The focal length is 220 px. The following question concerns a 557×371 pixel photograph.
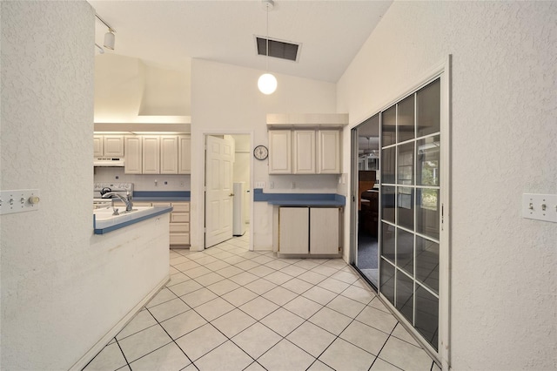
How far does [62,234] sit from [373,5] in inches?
121

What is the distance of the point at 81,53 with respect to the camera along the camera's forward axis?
1434mm

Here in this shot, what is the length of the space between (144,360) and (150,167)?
3.53 metres

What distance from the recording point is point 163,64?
4258 millimetres

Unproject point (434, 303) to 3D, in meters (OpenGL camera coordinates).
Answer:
(1.09, -0.82, -1.55)

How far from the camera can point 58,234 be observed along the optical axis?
1.30 meters

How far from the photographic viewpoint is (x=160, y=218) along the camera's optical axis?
98.3 inches

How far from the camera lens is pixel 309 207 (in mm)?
3498

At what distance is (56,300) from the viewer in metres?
1.28

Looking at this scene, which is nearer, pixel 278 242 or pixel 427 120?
pixel 427 120

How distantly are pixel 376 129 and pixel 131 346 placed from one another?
432cm

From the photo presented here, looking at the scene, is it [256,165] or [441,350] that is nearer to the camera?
[441,350]

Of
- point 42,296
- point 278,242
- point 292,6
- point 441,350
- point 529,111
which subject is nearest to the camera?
point 529,111

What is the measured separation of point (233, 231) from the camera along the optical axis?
16.4 ft

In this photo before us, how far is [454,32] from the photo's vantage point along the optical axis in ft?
4.34

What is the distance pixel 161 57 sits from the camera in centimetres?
397

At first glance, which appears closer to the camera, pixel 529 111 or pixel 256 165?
pixel 529 111

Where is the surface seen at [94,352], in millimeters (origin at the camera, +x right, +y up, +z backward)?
(-1268, -1148, -1528)

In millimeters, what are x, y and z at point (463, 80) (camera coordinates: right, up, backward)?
(1058, 600, -1270)

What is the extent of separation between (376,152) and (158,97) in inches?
203

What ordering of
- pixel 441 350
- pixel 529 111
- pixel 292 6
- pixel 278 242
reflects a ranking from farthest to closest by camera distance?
pixel 278 242 > pixel 292 6 > pixel 441 350 > pixel 529 111

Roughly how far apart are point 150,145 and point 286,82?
9.32 feet

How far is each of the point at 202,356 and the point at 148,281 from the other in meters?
1.09
